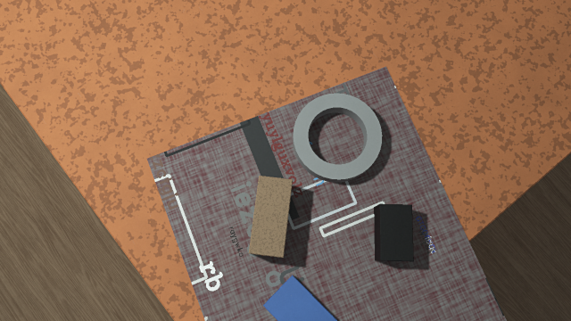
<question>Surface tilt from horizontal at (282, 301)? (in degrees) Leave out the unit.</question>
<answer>0</answer>
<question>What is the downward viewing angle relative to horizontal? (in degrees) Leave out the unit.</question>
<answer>78</answer>
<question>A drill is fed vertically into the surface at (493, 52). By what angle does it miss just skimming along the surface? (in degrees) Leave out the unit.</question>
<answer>90</answer>
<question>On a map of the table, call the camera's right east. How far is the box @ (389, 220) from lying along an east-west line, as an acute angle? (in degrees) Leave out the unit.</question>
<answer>89</answer>
